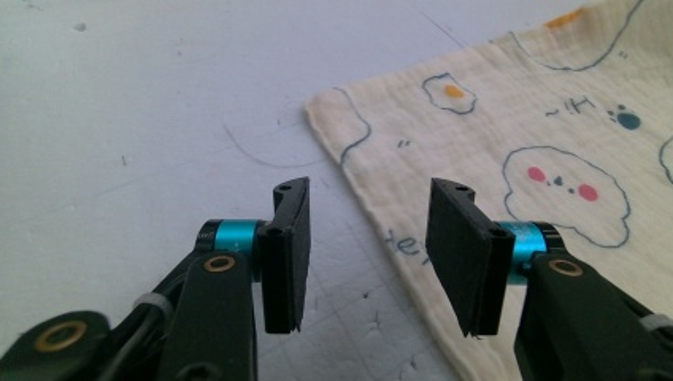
(1) How far off is the spot at pixel (426, 245) from whoever took this picture? Give it in mm.
Solution: 127 mm
(2) What's the z-distance of the spot at pixel (237, 94) from the camera? Give it in mm.
Solution: 166 mm
(3) Estimate depth: the spot at pixel (269, 321). Give it in mm.
Solution: 75 mm
(4) Which of these is closer to the viewer: the spot at pixel (600, 229) or the spot at pixel (270, 313)?
Solution: the spot at pixel (270, 313)
